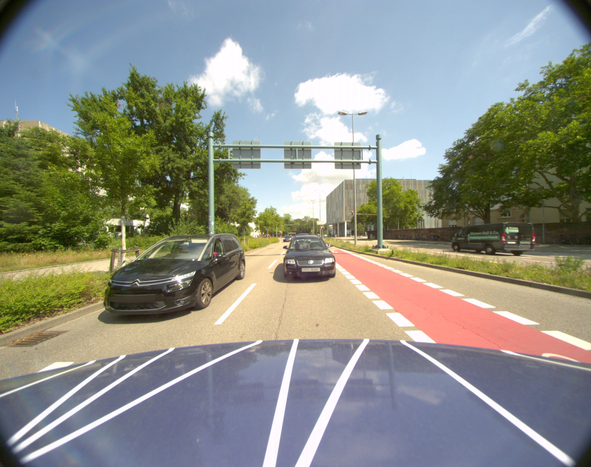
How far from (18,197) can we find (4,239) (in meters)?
2.42

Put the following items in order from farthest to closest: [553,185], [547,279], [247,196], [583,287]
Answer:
[247,196] > [553,185] > [547,279] > [583,287]

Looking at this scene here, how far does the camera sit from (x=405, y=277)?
7196mm

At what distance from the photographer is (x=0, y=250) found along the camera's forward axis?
1086 cm

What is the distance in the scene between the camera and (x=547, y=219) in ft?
92.4

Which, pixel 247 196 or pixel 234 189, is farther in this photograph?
pixel 247 196

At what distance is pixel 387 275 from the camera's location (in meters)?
7.60

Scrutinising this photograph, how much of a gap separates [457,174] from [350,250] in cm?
2270

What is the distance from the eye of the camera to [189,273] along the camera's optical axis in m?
4.13

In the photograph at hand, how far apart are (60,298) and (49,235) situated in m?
12.9

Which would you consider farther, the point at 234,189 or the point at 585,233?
the point at 234,189

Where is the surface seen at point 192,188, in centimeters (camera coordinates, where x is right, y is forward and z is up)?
(-1087, 2158, 492)

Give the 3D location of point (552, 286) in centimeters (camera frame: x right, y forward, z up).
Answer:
(629, 511, -124)

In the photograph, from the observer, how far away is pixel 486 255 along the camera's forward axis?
50.1 feet

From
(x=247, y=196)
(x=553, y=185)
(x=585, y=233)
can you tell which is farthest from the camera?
(x=247, y=196)

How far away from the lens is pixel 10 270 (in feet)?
27.7

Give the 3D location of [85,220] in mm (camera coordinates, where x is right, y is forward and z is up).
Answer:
(-13489, 13270, 977)

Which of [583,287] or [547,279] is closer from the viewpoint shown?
[583,287]

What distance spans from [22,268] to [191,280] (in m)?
10.7

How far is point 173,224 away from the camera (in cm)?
2336

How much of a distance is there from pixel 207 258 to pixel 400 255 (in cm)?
1013

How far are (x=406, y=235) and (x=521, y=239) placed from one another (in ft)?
105

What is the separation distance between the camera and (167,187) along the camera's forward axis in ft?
72.7
